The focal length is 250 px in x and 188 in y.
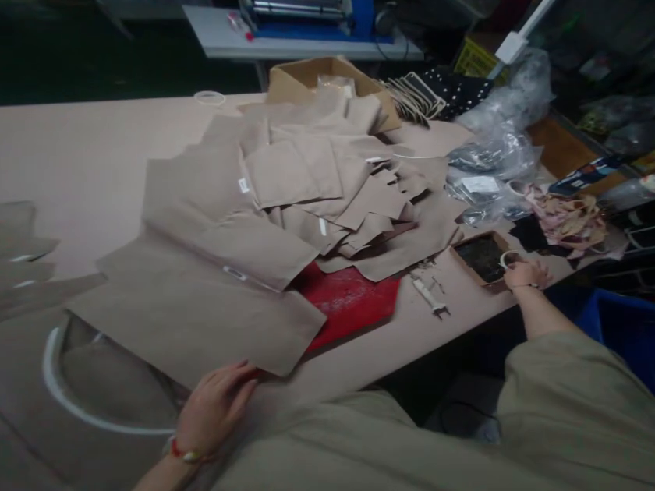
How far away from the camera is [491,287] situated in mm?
579

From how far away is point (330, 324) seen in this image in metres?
0.536

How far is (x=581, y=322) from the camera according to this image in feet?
2.466

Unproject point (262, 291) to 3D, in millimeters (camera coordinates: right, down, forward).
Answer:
(-131, 127, 560)

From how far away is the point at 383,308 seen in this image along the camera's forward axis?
0.555 meters

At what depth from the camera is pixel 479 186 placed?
2.314 ft

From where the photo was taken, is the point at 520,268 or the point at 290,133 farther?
the point at 290,133

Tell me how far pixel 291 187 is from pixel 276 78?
0.556 m

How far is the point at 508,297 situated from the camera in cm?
57.6

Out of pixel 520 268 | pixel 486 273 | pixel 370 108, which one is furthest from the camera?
pixel 370 108

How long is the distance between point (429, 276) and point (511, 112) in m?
0.859

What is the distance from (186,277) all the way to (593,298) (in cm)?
124.2

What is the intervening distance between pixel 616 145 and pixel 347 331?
74.73 inches

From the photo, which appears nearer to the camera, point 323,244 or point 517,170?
point 323,244

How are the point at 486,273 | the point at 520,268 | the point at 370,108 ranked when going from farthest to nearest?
the point at 370,108 > the point at 486,273 > the point at 520,268

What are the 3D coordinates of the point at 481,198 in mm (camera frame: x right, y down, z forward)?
(473, -193, 685)

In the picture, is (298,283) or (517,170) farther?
(517,170)

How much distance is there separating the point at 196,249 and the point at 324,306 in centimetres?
31.3

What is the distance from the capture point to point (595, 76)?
1.419 metres

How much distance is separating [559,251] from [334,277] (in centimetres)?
71.0

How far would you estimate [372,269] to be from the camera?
58.6 cm

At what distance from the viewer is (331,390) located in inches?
19.84

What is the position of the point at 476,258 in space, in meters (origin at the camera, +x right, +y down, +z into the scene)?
(0.407, 0.049, 0.617)
